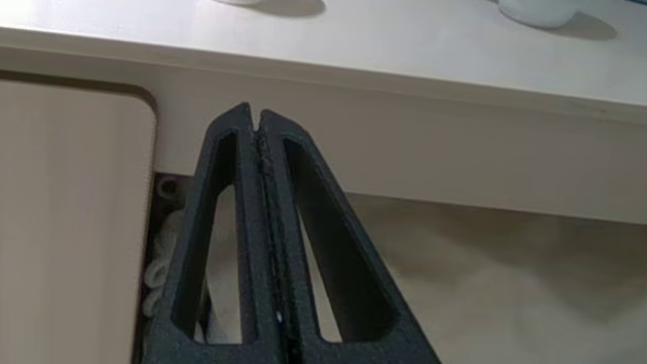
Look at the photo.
**Question:** Pick the nearer of point 523,169 and point 100,141. Reply in plain English.
**Answer:** Point 100,141, by the look of it.

**Question:** I want to know how far point 477,102 is from the camera. Report lengths in cm. Reply in plain English.
**Answer:** The depth is 50.6 centimetres.

**Question:** Does point 362,94 sit beyond the 20 centimetres mark from the camera?
**Answer:** Yes

**Question:** What depth does the camera see point 576,135 at? Report lengths in cm. Reply in plain English.
**Answer:** Maybe 53.7 centimetres.

**Question:** Less than 100 centimetres from the camera: is that where point 44,238 is?
**Answer:** Yes

**Question:** Please tell me the depth of point 288,14 as seen from the camera. Report lengths in cm. Reply in plain English.
**Answer:** About 53.4 centimetres.

